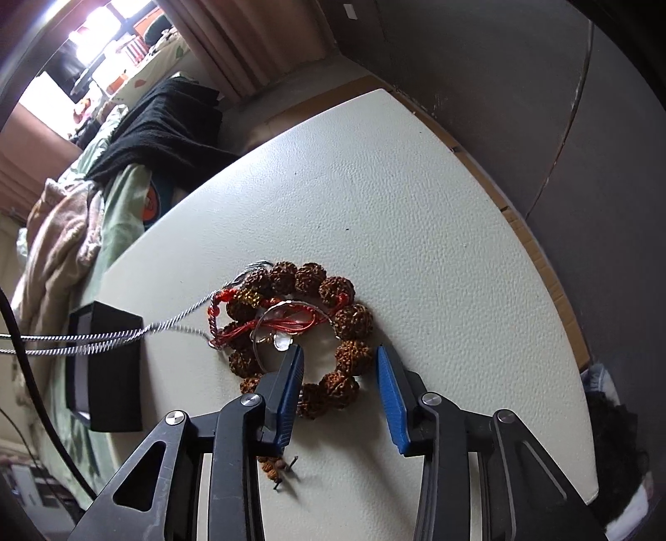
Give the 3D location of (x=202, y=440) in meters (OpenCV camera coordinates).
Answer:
(-0.042, 0.049, 0.062)

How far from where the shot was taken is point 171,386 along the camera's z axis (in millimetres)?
162

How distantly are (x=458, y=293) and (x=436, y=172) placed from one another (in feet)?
0.26

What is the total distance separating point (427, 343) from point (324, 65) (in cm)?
157.9

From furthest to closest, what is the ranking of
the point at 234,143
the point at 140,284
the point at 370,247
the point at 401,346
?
the point at 234,143, the point at 140,284, the point at 370,247, the point at 401,346

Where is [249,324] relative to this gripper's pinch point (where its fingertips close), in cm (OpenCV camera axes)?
(-5.0, -1.5, 0.9)

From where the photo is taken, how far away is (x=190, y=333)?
0.17 m

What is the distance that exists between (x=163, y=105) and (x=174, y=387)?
3.130ft

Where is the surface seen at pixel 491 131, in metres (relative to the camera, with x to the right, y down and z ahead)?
(0.382, -0.381, 0.463)

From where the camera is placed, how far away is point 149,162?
17.95 inches

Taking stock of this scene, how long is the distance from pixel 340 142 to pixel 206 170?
623mm

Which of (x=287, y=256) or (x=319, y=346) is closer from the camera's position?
(x=319, y=346)

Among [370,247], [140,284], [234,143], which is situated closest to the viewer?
[370,247]

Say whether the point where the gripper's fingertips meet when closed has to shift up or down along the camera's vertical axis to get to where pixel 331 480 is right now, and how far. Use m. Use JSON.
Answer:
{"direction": "down", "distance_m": 0.068}

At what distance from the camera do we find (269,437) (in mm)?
67

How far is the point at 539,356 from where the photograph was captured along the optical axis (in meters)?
0.09

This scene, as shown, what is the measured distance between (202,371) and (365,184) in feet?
0.56

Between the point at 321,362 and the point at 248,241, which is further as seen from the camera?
the point at 248,241

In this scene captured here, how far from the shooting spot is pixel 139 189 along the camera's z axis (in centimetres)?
41.9

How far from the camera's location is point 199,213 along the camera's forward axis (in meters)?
0.21

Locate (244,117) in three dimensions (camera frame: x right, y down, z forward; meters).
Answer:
(-0.496, -0.903, 1.091)

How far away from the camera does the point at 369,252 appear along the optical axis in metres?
0.14

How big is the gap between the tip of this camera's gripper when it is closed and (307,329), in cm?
2.2

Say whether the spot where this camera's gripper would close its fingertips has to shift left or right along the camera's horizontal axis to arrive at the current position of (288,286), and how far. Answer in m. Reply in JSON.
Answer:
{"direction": "left", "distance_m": 0.027}

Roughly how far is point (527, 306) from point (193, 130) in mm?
1046

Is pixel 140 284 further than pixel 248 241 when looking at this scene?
Yes

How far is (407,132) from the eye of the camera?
0.16 metres
